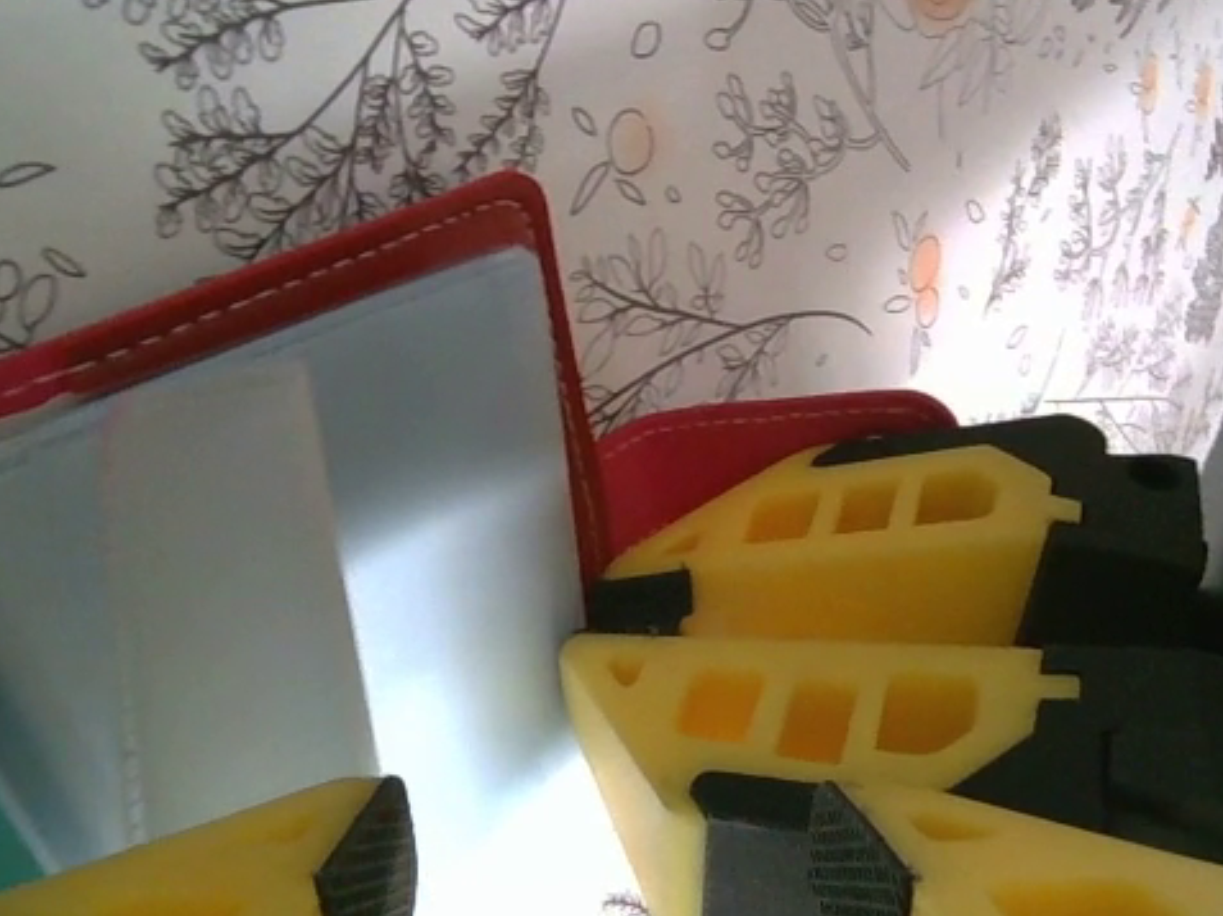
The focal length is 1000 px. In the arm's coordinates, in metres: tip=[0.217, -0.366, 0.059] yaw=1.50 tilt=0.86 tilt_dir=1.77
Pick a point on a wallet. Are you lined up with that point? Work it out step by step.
Wallet: at (260, 537)
Where the gripper would land if lowered straight down: (396, 701)
Error right in the image ≈ -0.020 m
Error up in the image ≈ 0.028 m
Image right, in the arm's axes = (cos(yaw), sin(yaw)) = (cos(1.50), sin(1.50)) = (0.071, 0.997)
Image up, in the arm's axes = (-sin(yaw), cos(yaw)) = (-0.997, 0.071)
Move = error right × image right + error up × image up = -0.020 × (0.071, 0.997) + 0.028 × (-0.997, 0.071) = (-0.029, -0.018) m
New position = tip + move = (0.217, -0.366) + (-0.029, -0.018) = (0.188, -0.384) m
Distance to move = √((-0.029)² + (-0.018)²) = 0.034 m
Lined up (within 0.02 m)? 0.034 ≥ 0.02, so no
